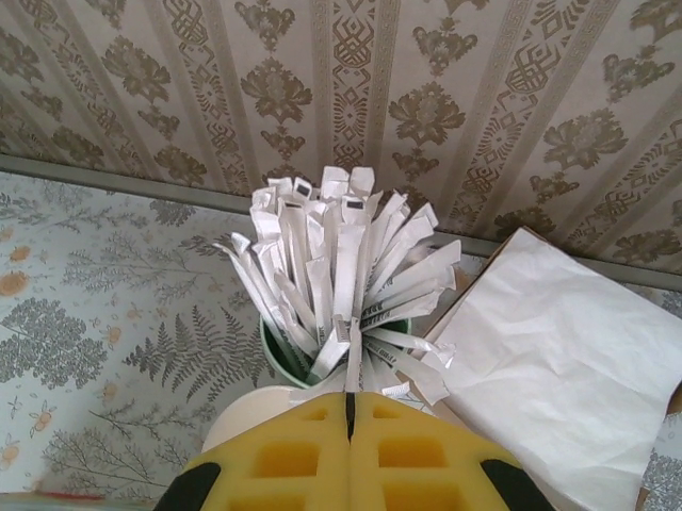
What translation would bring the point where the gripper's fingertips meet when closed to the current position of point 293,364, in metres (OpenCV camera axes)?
(-0.036, 0.039, 0.191)

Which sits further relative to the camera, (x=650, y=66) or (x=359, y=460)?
(x=650, y=66)

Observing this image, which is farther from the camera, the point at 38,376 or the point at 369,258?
the point at 38,376

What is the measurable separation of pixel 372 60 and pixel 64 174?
1.490 ft

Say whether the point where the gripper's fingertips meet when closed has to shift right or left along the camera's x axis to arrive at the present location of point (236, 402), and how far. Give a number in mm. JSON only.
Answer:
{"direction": "left", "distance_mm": 68}

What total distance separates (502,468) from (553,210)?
17.87 inches

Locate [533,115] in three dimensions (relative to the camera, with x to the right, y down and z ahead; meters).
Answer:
(0.163, -0.121, 0.356)

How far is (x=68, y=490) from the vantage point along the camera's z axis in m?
0.368

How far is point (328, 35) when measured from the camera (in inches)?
13.06

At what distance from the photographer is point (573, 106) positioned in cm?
34.1

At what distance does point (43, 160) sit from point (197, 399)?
42.4 cm

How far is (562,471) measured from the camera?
348 mm

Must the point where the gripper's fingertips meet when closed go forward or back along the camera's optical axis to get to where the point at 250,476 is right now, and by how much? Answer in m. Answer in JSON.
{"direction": "back", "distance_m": 0.033}

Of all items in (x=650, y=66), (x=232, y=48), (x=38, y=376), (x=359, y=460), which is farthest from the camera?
(x=38, y=376)

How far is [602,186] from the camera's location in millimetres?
411

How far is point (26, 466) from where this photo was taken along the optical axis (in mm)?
377

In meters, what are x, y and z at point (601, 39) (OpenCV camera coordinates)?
(0.183, -0.153, 0.292)

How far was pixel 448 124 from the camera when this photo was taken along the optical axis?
38.4 cm

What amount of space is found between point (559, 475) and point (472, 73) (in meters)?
0.341

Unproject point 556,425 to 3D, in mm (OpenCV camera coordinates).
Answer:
(189, 151, 365)

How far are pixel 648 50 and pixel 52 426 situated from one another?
23.30 inches

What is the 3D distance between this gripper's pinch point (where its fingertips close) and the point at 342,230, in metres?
0.152

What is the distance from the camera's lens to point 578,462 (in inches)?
13.83

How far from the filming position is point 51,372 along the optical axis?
0.418m

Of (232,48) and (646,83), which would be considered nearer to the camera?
(646,83)

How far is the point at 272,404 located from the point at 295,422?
197 mm

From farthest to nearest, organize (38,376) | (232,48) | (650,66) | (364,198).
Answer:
1. (38,376)
2. (232,48)
3. (650,66)
4. (364,198)
